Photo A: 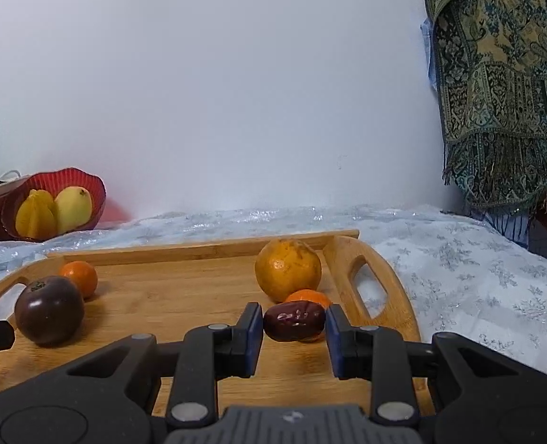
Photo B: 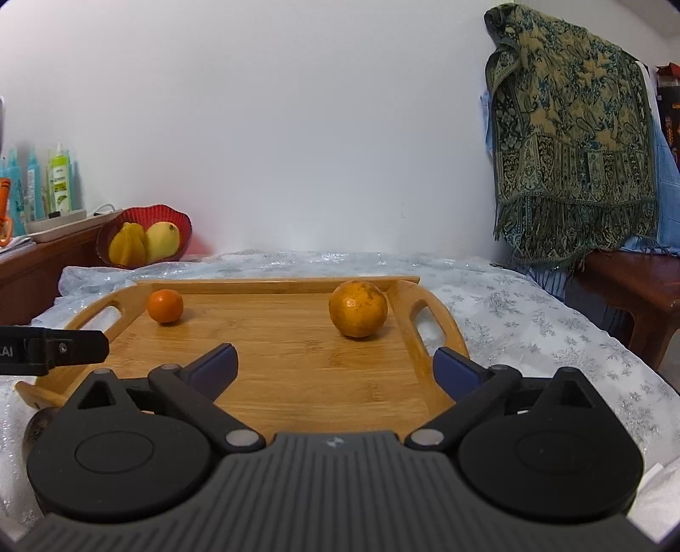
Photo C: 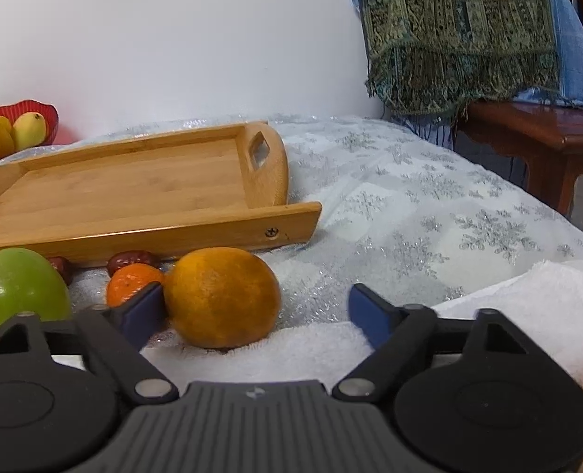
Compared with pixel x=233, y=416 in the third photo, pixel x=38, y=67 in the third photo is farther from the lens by 0.520 m.
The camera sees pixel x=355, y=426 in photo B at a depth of 0.183 m.
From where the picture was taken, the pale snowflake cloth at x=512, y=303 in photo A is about 0.254 m away.
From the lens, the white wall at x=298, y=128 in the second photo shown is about 0.643 m away.
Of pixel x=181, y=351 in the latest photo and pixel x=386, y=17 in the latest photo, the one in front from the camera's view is pixel x=181, y=351 in the latest photo.
